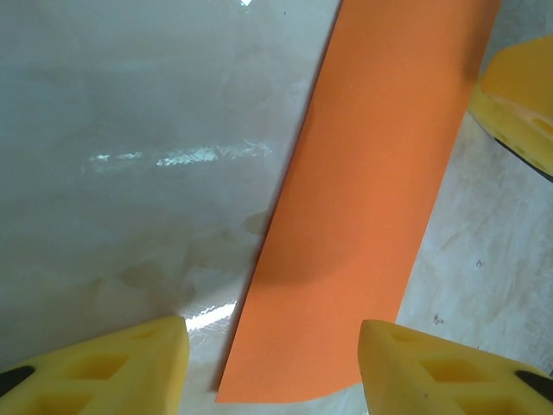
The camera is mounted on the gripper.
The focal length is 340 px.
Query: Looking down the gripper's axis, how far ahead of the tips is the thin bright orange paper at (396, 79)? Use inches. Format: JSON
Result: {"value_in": 2.8}
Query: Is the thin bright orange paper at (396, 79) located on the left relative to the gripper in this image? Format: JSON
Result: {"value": false}
